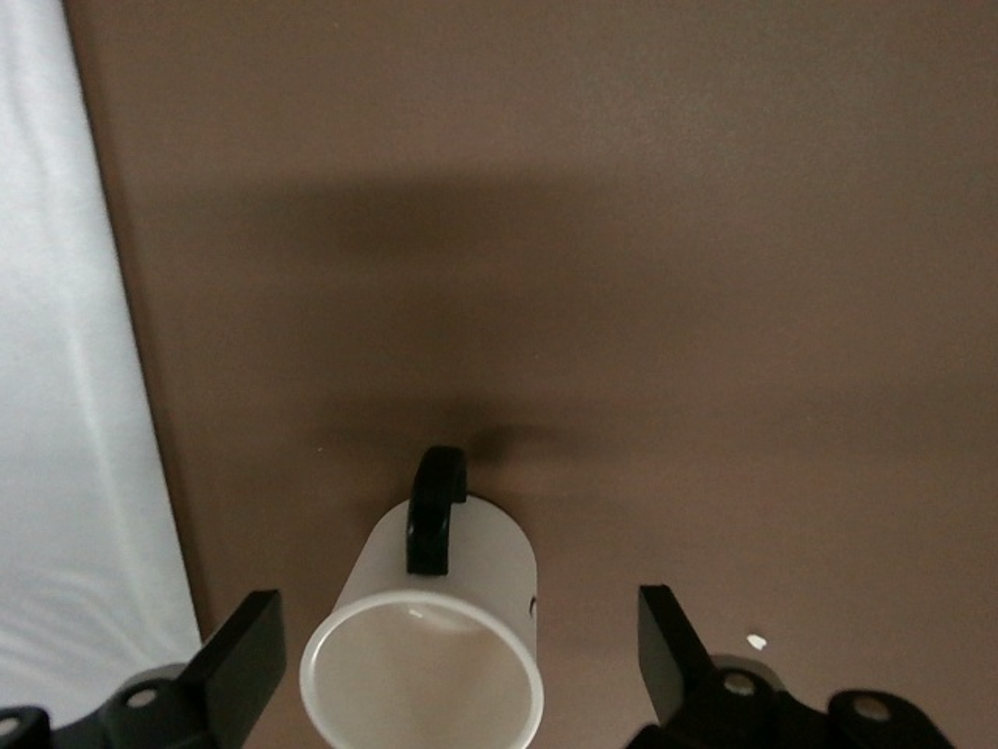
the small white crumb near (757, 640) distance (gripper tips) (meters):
0.228
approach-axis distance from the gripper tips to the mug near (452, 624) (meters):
0.147
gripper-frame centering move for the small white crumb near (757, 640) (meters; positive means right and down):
0.148, 0.098
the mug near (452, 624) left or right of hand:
left
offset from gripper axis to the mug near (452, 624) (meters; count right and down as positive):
-0.014, 0.090
